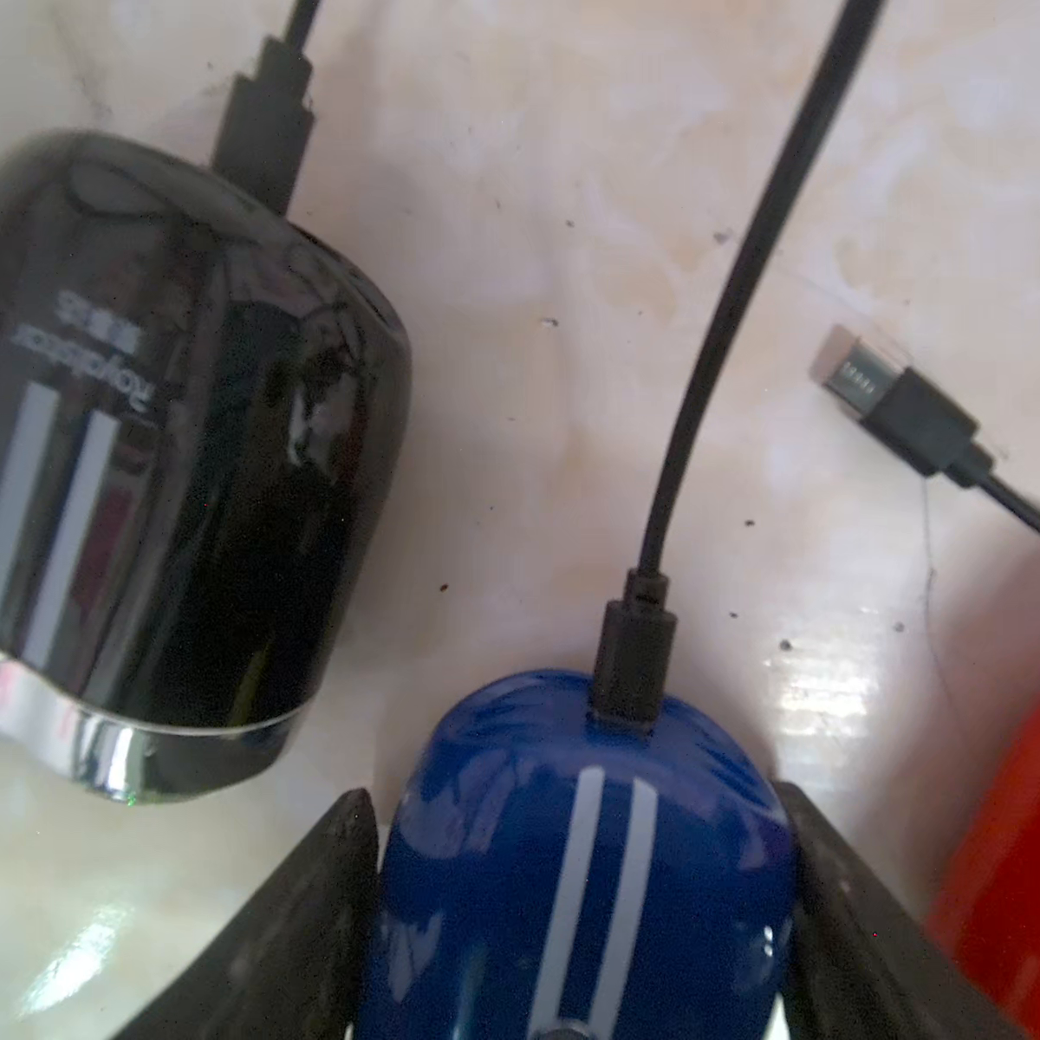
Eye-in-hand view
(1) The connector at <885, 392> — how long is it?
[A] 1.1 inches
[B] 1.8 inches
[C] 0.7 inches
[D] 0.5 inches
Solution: [A] 1.1 inches
